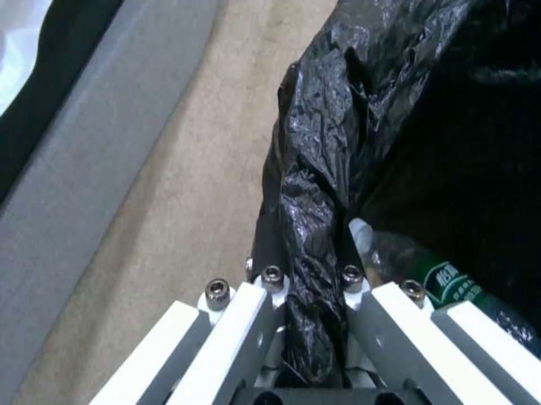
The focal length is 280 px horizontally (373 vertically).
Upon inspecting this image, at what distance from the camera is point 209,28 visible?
623 millimetres

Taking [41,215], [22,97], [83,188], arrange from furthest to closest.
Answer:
[83,188], [41,215], [22,97]

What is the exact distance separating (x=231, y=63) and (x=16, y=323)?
1.655 ft

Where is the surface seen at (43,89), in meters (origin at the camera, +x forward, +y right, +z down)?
(0.285, -0.237, -0.090)

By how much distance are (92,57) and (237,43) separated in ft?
1.168

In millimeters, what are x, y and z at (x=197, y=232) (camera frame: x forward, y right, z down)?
(483, -130, 35)

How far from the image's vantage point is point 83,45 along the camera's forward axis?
0.330m

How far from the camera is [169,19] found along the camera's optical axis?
0.478 metres

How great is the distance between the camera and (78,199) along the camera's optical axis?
15.70 inches

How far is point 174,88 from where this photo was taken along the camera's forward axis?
0.550m

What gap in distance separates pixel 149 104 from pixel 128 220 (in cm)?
16.0

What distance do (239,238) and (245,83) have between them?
270 millimetres

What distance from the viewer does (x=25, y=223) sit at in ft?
1.079

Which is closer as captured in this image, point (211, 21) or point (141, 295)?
point (141, 295)

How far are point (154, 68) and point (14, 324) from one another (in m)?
0.341

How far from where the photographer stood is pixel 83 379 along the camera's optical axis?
1.325 feet

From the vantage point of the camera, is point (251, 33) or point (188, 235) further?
point (251, 33)

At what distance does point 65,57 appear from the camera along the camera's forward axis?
30.5cm

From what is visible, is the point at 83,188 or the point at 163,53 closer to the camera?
the point at 83,188

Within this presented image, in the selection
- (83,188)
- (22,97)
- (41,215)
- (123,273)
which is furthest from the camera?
(123,273)

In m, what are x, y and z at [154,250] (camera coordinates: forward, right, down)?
(0.474, -0.203, 0.058)

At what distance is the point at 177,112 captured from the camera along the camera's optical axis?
579 millimetres

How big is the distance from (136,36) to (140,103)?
0.082 m
